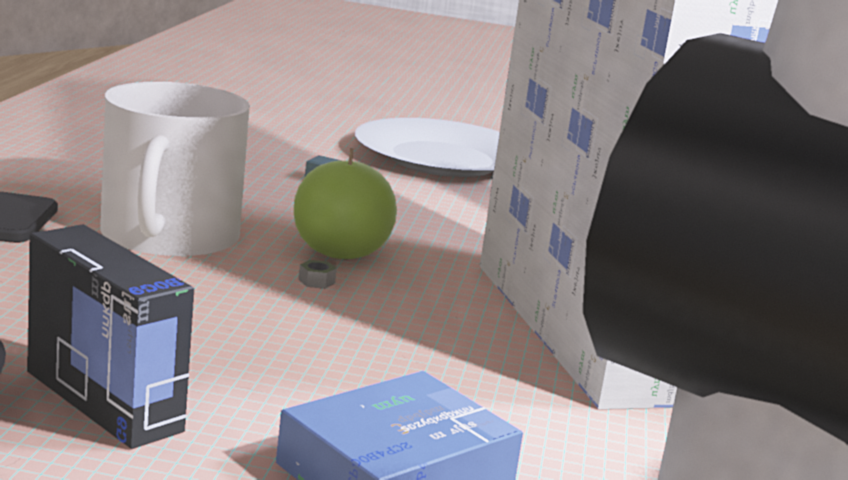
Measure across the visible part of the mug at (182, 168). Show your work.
True span ≈ 8.5 cm
Opposite edges: (103, 166), (244, 171)
Span in the image = √((244 − 103)² + (171 − 166)²) = 141 px
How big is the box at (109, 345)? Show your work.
True span ≈ 8.6 cm
Opposite edges: (108, 431), (112, 241)
Span in the image = √((112 − 108)² + (431 − 241)²) = 190 px
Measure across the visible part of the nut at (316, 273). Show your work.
True span ≈ 2.2 cm
Opposite edges: (299, 272), (335, 276)
Span in the image = √((335 − 299)² + (276 − 272)²) = 36 px
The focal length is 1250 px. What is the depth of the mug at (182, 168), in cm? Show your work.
Depth = focal length × true span ÷ span in the image = 1250 × 8.5 ÷ 141 = 75.4 cm
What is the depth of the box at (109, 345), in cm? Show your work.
Depth = focal length × true span ÷ span in the image = 1250 × 8.6 ÷ 190 = 56.6 cm
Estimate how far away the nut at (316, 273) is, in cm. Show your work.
Depth = focal length × true span ÷ span in the image = 1250 × 2.2 ÷ 36 = 76.4 cm
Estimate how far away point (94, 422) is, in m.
0.566
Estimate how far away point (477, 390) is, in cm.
64.4
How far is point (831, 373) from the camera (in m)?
0.304
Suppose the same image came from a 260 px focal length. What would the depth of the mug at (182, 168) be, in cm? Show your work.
Depth = focal length × true span ÷ span in the image = 260 × 8.5 ÷ 141 = 15.7 cm
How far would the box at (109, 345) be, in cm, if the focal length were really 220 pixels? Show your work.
Depth = focal length × true span ÷ span in the image = 220 × 8.6 ÷ 190 = 10.0 cm
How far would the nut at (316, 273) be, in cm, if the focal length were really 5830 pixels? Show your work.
Depth = focal length × true span ÷ span in the image = 5830 × 2.2 ÷ 36 = 356.3 cm
